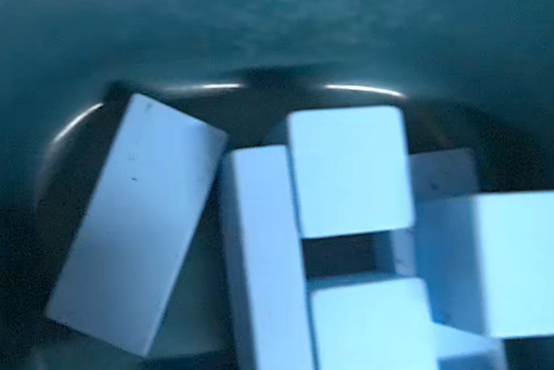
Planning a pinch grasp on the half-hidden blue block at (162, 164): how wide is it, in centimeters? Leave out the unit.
2.8

